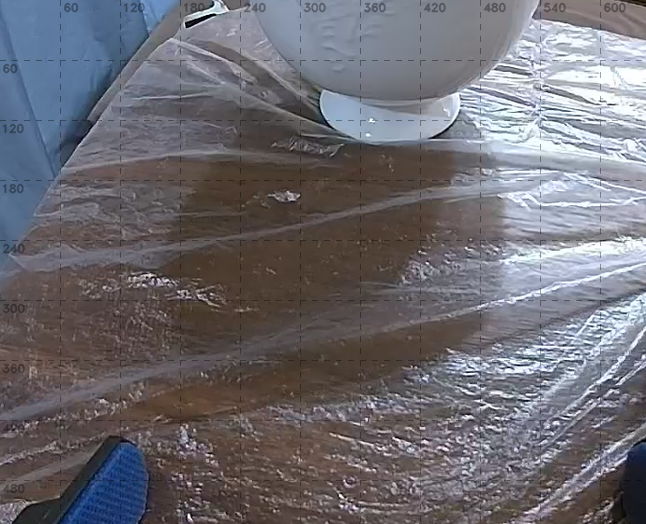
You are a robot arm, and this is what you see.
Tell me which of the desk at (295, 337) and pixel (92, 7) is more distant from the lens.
pixel (92, 7)
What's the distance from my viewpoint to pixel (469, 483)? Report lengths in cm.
11.1
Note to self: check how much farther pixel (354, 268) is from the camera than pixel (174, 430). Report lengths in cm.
2.4
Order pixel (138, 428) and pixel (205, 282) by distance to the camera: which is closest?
pixel (138, 428)
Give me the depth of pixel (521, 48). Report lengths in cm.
21.1
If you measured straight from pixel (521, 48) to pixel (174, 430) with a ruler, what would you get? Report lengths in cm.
19.0
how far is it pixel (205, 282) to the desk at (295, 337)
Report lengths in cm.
3.0
